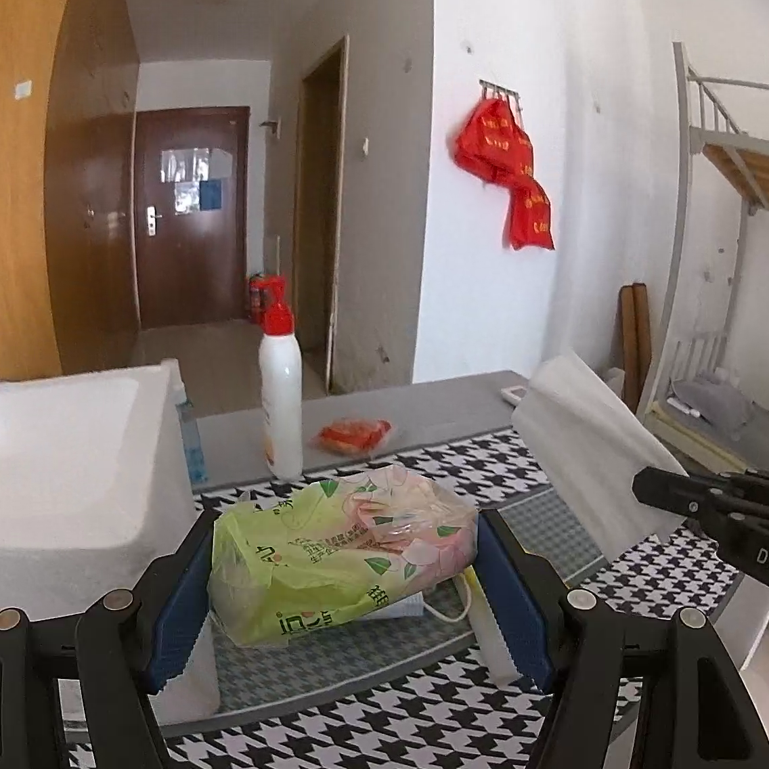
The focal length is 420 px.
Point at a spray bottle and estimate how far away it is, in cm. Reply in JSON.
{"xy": [279, 351], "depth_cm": 37.0}
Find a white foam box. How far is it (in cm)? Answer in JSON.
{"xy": [12, 519], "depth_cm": 11.8}
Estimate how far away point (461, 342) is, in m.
1.60
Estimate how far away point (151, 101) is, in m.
2.61
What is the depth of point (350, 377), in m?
2.15
